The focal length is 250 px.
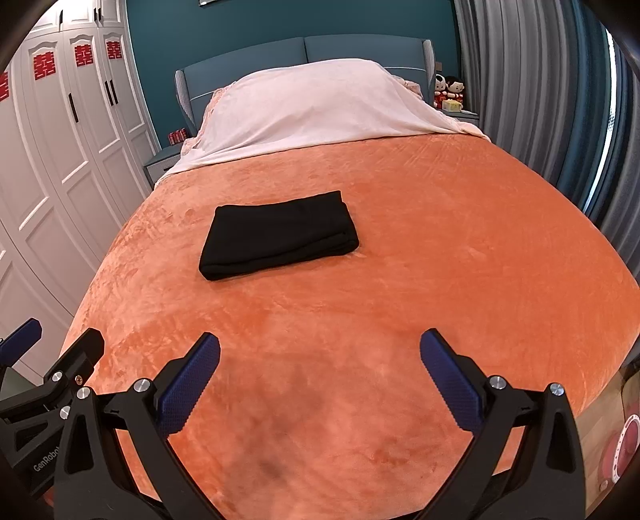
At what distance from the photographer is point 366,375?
0.334 metres

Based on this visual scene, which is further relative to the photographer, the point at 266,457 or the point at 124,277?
the point at 124,277

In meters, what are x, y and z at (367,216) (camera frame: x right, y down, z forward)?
(0.123, -0.123, 0.610)

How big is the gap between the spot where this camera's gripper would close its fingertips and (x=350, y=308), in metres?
0.301

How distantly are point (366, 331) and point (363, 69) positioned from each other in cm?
127.8

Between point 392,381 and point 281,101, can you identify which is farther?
point 281,101

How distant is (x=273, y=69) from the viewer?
1117 mm

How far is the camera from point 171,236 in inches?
26.28

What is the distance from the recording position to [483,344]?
33.1 cm

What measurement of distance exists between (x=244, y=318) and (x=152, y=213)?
28.49 inches

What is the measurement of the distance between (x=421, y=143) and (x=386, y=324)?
1.012 m

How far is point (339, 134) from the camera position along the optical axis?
1039 mm

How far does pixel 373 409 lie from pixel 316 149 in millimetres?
1026

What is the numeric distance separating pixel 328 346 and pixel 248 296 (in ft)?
0.631

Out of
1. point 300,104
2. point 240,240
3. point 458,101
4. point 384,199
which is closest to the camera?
point 240,240

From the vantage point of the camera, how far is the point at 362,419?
0.291m

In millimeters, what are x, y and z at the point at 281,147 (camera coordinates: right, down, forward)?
(-174, -549, 1051)

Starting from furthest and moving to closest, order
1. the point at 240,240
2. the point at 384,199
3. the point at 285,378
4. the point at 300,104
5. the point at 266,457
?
the point at 300,104 > the point at 384,199 > the point at 240,240 > the point at 285,378 > the point at 266,457

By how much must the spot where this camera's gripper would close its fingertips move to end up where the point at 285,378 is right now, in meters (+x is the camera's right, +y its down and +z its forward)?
(-0.051, 0.136, 0.214)

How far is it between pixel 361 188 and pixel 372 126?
0.548m

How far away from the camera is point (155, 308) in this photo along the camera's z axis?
0.466 meters

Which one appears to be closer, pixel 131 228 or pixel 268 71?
pixel 131 228

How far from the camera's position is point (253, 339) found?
0.397 metres

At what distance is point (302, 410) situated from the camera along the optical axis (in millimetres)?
306

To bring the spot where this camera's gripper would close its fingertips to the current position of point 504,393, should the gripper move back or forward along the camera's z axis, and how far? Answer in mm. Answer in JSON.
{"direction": "back", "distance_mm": 72}

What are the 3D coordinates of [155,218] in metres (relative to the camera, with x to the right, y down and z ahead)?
(-0.622, -0.177, 0.777)

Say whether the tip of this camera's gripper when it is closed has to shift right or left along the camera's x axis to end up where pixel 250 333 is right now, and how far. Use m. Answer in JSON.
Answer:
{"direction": "left", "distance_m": 0.121}
